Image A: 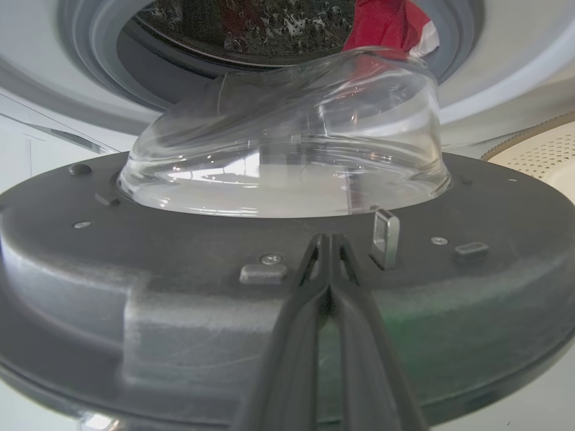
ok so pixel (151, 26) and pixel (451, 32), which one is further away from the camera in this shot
pixel (151, 26)
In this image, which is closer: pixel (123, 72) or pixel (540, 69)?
pixel (540, 69)
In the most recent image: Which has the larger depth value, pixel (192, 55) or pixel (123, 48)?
pixel (192, 55)
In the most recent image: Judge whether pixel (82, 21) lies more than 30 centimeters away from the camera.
no
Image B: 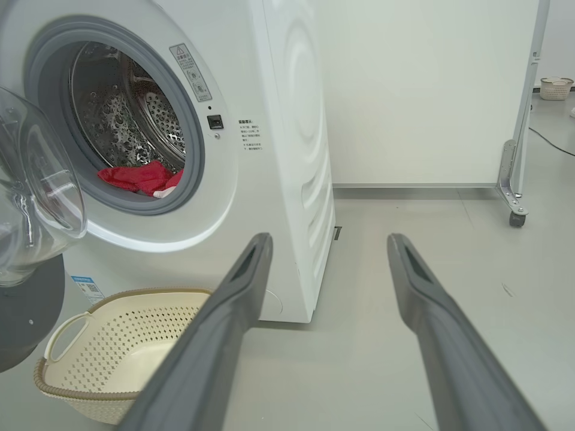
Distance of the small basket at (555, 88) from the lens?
~206.3 centimeters
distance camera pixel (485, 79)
~83.4 centimeters
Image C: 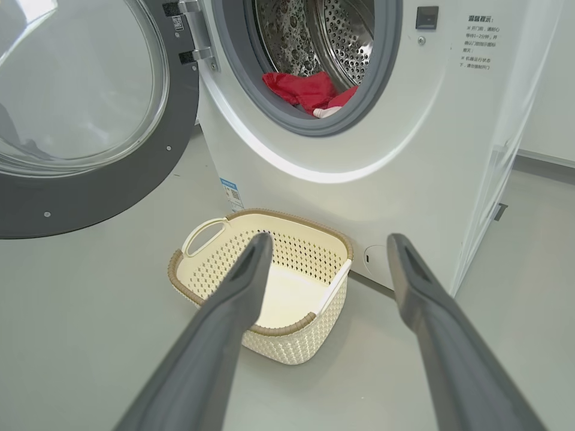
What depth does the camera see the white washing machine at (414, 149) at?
~37.8 centimeters
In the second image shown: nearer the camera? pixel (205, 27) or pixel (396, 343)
pixel (205, 27)
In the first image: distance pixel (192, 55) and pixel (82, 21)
~14.1 centimeters
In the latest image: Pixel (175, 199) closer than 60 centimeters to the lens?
no
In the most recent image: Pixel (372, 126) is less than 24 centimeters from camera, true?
no
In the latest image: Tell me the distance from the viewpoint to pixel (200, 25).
~51.5 centimeters
